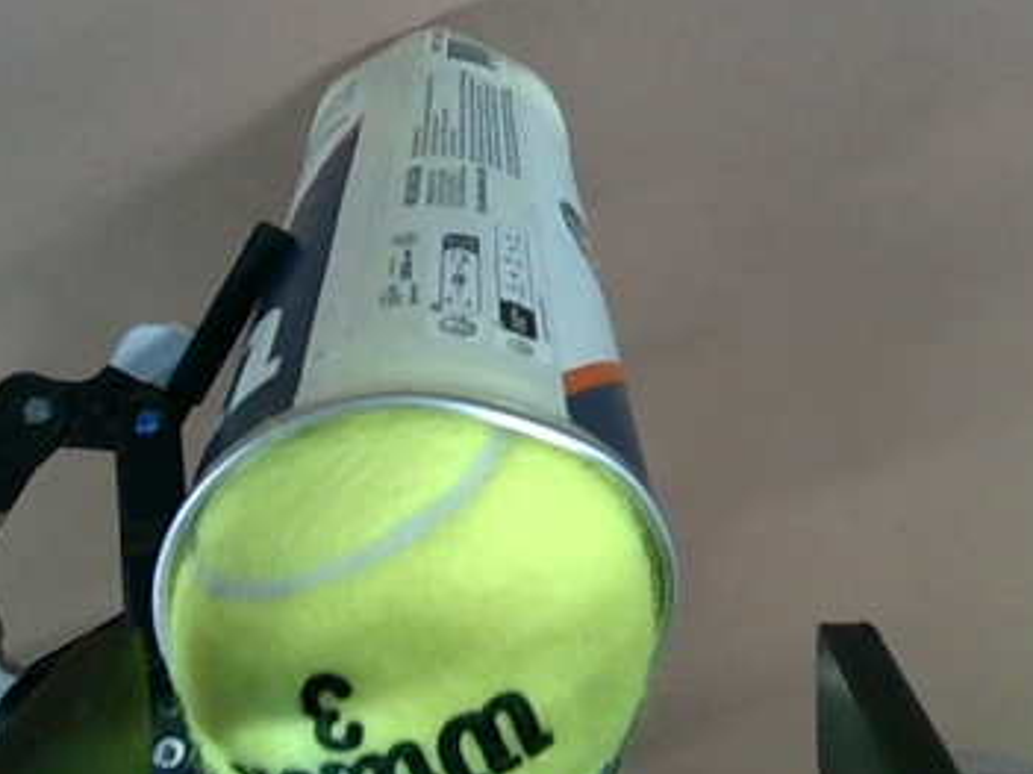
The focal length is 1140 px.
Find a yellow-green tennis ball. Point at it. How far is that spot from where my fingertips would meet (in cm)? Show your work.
Where the fingertips would meet: pixel (485, 645), depth ~ 16.4 cm
Yellow-green tennis ball: pixel (413, 601), depth ~ 14.9 cm
Forward = object depth - fingertip depth = 14.9 - 16.4 = -1.5 cm
Right of the fingertips ~ -0.9 cm
Down from the fingertips ~ -1.1 cm
Straight-line distance = sqrt(forward**2 + right**2 + down**2) = sqrt((-1.5)**2 + (-0.9)**2 + (-1.1)**2) = 2.1 cm
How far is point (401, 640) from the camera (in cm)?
14.9
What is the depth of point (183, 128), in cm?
34.3
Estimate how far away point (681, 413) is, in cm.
40.7
